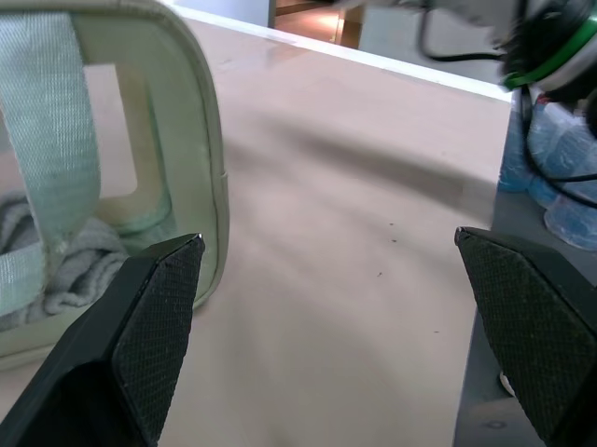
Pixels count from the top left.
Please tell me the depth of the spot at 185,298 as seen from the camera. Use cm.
8.6 cm
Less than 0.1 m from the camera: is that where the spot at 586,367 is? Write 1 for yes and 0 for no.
1
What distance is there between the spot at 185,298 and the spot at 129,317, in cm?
2.4 cm
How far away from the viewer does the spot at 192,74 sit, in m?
0.150 m
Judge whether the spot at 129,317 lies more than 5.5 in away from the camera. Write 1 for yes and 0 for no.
0
